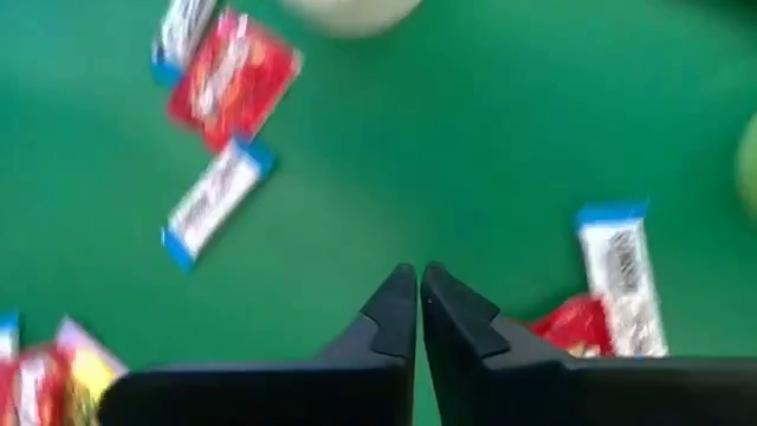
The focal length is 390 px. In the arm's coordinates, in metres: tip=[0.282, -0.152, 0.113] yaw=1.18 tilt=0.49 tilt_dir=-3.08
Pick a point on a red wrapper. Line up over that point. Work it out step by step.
Red wrapper: pixel (40, 378)
Spot straight below the gripper: (448, 260)
Error right in the picture ≈ -0.269 m
Error up in the picture ≈ -0.082 m
Picture right, in the arm's axes = (cos(yaw), sin(yaw)) = (cos(1.18), sin(1.18)) = (0.381, 0.925)
Picture up, in the arm's axes = (-sin(yaw), cos(yaw)) = (-0.925, 0.381)
Move = error right * picture right + error up * picture up = -0.269 * (0.381, 0.925) + (-0.082) * (-0.925, 0.381) = (-0.027, -0.280) m
Target = tip + move = (0.282, -0.152) + (-0.027, -0.280) = (0.255, -0.432) m
Distance to move = sqrt((-0.027)^2 + (-0.280)^2) = 0.281 m
Already lined up (within 0.02 m)? 0.281 >= 0.02, so no
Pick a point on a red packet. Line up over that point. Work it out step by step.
Red packet: pixel (245, 65)
Spot straight below the gripper: (448, 260)
Error right in the picture ≈ -0.131 m
Error up in the picture ≈ 0.126 m
Picture right, in the arm's axes = (cos(yaw), sin(yaw)) = (cos(1.18), sin(1.18)) = (0.381, 0.925)
Picture up, in the arm's axes = (-sin(yaw), cos(yaw)) = (-0.925, 0.381)
Move = error right * picture right + error up * picture up = -0.131 * (0.381, 0.925) + 0.126 * (-0.925, 0.381) = (-0.166, -0.073) m
Target = tip + move = (0.282, -0.152) + (-0.166, -0.073) = (0.116, -0.225) m
Distance to move = sqrt((-0.166)^2 + (-0.073)^2) = 0.181 m
Already lined up (within 0.02 m)? 0.181 >= 0.02, so no
